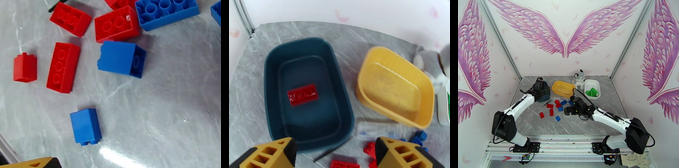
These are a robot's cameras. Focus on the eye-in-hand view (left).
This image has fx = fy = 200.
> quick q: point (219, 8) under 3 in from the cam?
nope
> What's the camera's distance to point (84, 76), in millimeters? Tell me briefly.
The distance from the camera to point (84, 76) is 254 mm.
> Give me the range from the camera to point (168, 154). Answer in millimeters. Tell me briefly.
The distance from the camera to point (168, 154) is 190 mm.
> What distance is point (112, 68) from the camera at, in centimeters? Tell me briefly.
Point (112, 68) has a depth from the camera of 19.8 cm.
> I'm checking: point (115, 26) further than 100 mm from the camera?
yep
